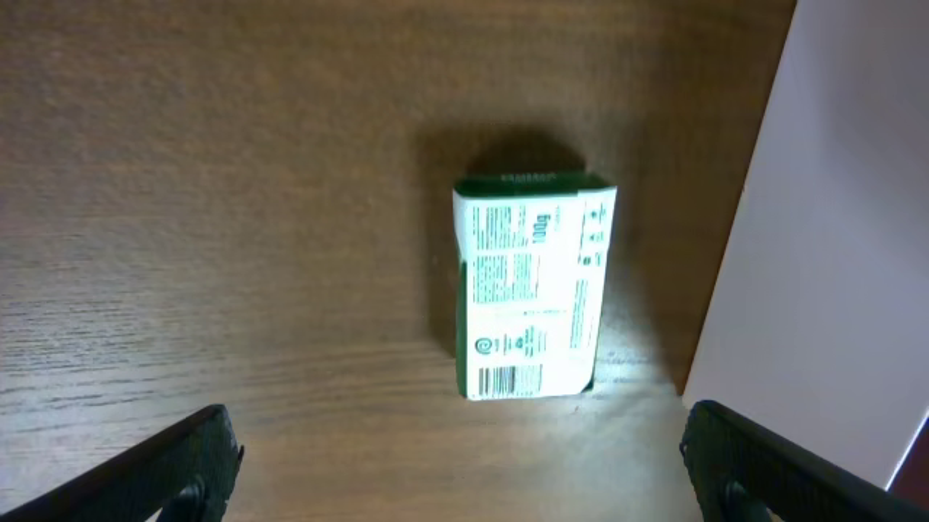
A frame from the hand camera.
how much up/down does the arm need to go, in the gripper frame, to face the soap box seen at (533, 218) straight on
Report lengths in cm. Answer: 1.4 centimetres up
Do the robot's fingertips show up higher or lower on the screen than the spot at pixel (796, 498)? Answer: higher
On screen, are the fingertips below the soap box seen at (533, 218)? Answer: yes
